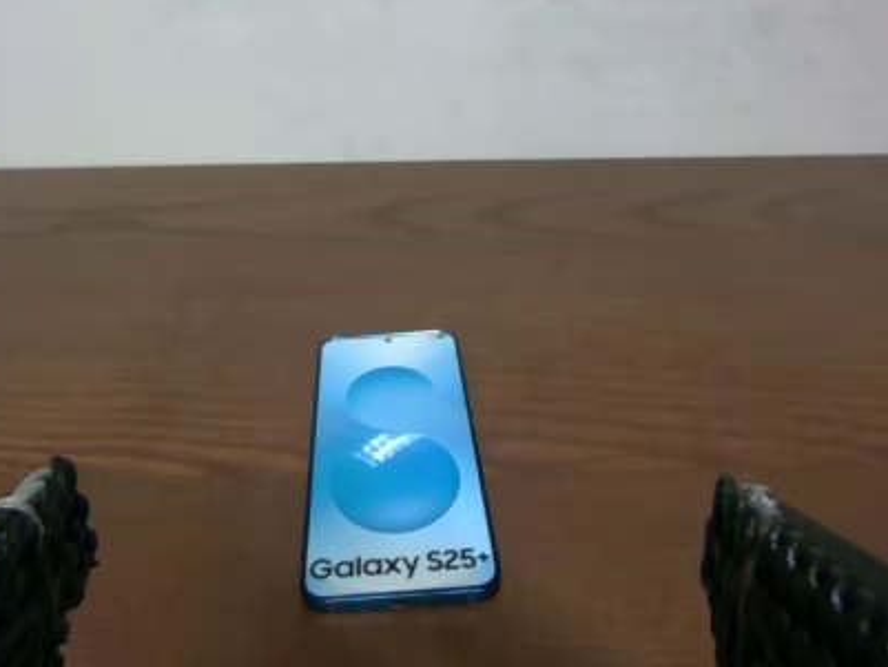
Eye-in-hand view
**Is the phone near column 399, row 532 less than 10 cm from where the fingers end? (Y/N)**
N.

